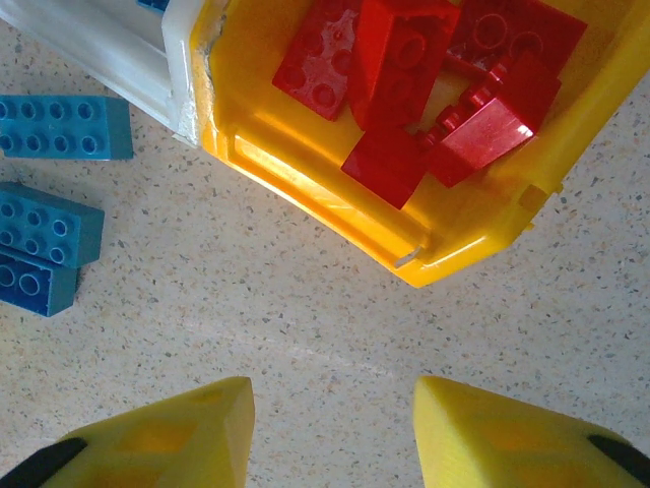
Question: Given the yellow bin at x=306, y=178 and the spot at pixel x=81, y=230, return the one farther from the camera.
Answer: spot at pixel x=81, y=230

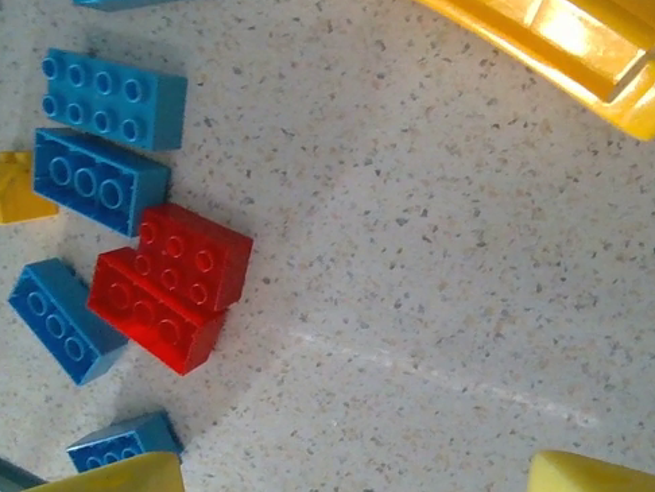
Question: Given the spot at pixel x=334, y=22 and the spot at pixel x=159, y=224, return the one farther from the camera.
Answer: spot at pixel x=159, y=224

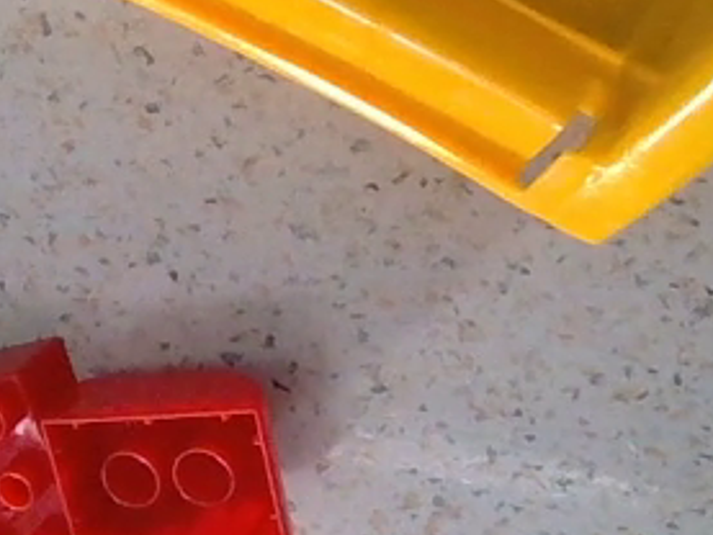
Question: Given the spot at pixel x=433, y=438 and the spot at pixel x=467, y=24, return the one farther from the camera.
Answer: spot at pixel x=433, y=438

